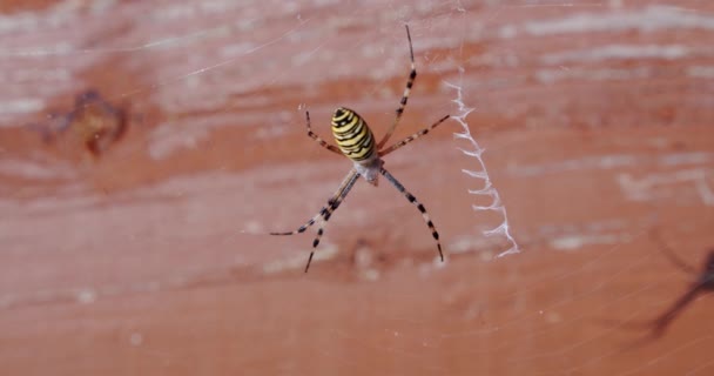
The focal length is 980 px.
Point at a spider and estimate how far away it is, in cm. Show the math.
Position in the image: (364, 159)
Opposite edges: (305, 272), (406, 25)
Size in pixels = sqrt((406 - 305)^2 + (272 - 25)^2) = 267 px
Physical size: about 4.6 cm
Depth = focal length * physical size / size in pixels = 980 * 4.6 / 267 = 16.9 cm
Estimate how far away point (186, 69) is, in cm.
17.3
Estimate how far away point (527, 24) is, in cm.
16.5
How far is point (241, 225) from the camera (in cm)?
17.2
